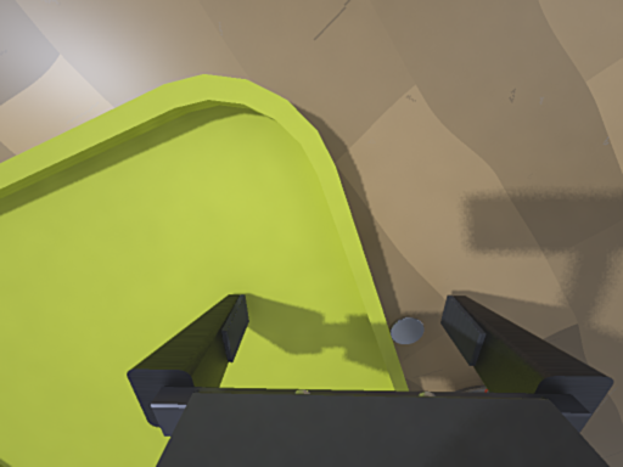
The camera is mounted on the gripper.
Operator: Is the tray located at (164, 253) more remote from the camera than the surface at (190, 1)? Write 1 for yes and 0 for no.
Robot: 1
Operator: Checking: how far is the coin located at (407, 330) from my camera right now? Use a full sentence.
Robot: The distance from the camera to the coin located at (407, 330) is 12.2 centimetres.
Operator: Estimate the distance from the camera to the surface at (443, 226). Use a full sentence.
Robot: The distance between the lens and the surface at (443, 226) is 10.4 centimetres.
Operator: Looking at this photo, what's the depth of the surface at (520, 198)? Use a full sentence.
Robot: The surface at (520, 198) appears at a camera distance of 9.9 centimetres.
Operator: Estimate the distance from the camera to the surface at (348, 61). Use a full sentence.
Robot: Looking through the camera, the surface at (348, 61) is about 8.2 centimetres away.
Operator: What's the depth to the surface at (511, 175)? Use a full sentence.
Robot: In this image, the depth of the surface at (511, 175) is roughly 9.6 centimetres.
